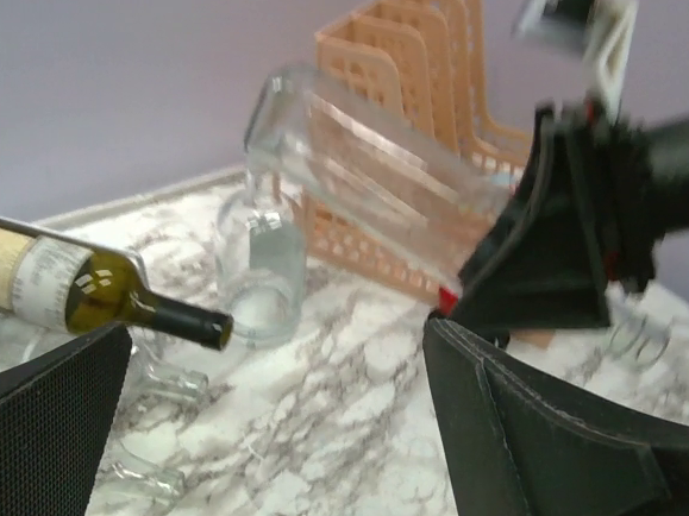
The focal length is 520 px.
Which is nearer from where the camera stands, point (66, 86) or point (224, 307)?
point (224, 307)

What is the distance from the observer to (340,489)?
1.478 feet

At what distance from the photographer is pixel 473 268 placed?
0.965ft

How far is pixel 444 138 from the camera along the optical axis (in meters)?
0.676

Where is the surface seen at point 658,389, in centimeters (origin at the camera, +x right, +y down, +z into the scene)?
(33.8, 14.2, 58.1)

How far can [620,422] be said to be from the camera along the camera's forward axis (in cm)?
8.0

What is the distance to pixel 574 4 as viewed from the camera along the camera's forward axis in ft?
0.814

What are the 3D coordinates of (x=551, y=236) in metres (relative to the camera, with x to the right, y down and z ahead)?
(0.100, -0.011, 0.259)

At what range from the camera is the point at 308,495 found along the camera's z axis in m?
0.443

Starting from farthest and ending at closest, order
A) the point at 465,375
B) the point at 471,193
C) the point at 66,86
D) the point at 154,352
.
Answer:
1. the point at 66,86
2. the point at 154,352
3. the point at 471,193
4. the point at 465,375

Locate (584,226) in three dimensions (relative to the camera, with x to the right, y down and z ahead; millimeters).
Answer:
(111, -15, 248)

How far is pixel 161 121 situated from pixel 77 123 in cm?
10.9

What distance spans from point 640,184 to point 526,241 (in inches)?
2.14

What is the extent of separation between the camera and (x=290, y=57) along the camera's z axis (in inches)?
29.66

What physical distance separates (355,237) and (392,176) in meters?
0.322

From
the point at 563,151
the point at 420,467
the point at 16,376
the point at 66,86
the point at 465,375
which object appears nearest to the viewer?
the point at 16,376

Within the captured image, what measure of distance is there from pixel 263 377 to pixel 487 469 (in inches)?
17.34

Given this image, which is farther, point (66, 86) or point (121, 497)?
point (66, 86)

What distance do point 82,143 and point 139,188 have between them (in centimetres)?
10.9

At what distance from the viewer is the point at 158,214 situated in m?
0.701

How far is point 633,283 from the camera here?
0.262 meters

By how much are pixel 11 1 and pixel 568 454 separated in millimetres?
641

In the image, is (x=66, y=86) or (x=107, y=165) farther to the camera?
(x=107, y=165)
